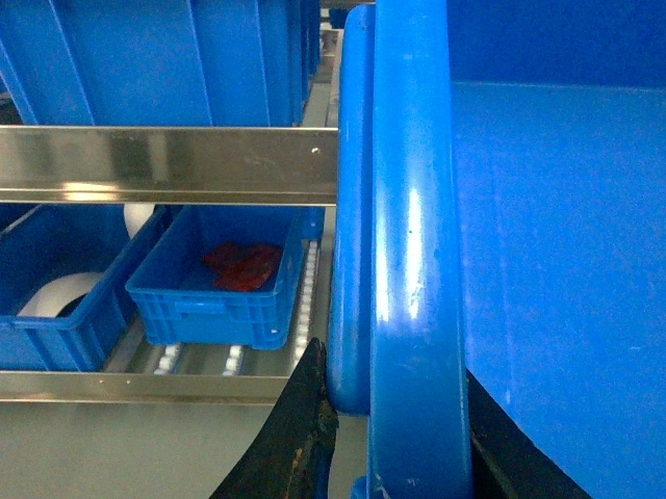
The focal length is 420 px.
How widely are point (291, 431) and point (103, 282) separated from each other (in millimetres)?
917

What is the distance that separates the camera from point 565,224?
9.66 inches

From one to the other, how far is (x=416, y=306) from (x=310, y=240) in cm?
123.6

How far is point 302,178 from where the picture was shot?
485mm

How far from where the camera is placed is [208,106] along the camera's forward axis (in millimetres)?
453

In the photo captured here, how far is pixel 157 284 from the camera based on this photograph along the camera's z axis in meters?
0.941

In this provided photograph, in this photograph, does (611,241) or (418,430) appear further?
(611,241)

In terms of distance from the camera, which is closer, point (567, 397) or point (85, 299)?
point (567, 397)

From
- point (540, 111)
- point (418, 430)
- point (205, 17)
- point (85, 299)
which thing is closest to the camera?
point (418, 430)

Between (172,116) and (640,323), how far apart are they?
0.470 metres

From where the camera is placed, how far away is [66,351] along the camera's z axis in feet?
2.636

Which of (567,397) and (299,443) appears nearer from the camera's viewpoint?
(299,443)

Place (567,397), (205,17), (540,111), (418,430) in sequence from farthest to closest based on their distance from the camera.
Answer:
(205,17), (540,111), (567,397), (418,430)

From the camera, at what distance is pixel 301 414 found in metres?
0.073

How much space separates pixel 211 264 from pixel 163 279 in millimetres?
163

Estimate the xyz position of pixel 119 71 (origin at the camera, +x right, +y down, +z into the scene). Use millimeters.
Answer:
(-234, -195, 436)

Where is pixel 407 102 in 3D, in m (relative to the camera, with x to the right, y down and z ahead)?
(0.012, -0.030, 0.081)

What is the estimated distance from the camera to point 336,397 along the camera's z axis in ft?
0.260

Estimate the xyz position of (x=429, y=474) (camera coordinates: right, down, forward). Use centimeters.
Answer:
(1.3, 3.3, 6.4)

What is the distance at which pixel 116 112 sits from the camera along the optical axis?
46.5cm

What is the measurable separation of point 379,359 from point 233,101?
44.7 cm

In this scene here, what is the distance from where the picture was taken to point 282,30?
1.363ft

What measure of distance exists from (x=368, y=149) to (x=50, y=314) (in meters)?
1.086
